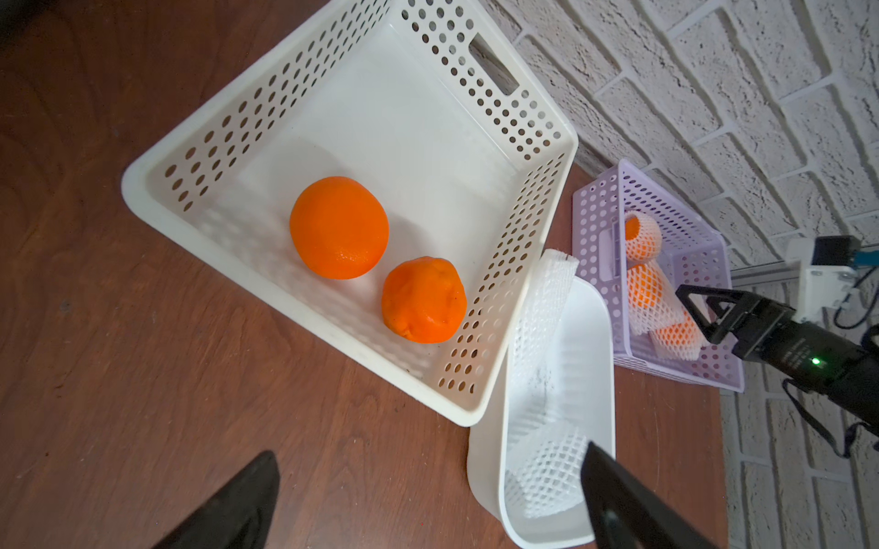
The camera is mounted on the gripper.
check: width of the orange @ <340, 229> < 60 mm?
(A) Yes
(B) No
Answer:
(B) No
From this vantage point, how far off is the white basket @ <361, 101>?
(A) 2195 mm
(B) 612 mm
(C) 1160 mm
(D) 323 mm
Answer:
(D) 323 mm
